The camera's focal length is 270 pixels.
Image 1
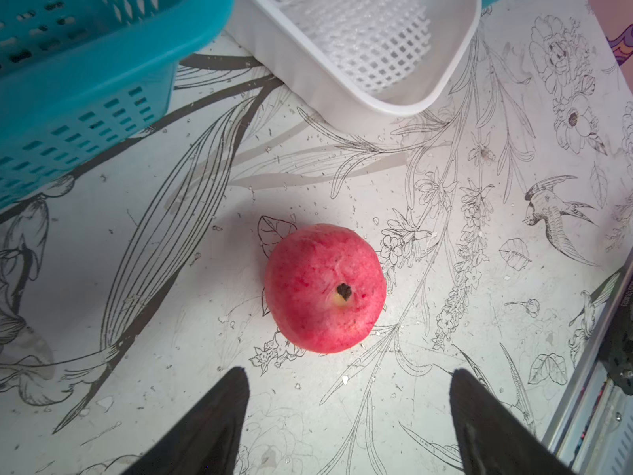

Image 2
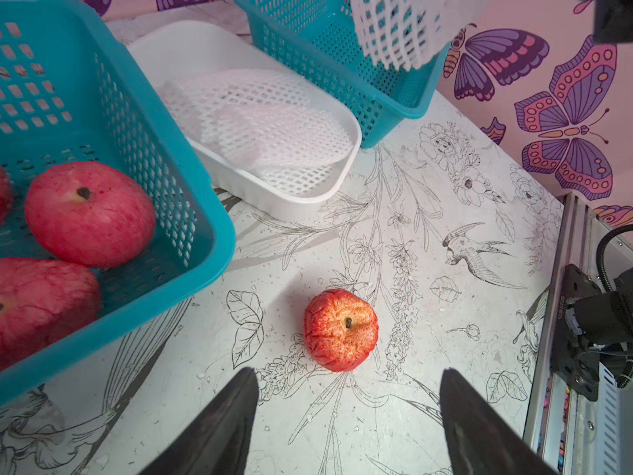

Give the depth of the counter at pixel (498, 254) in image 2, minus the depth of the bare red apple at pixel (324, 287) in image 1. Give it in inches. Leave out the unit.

11.3

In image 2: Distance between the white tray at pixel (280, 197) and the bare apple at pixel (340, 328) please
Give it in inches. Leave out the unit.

5.0

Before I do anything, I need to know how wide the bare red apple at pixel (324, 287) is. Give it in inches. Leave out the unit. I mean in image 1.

2.5

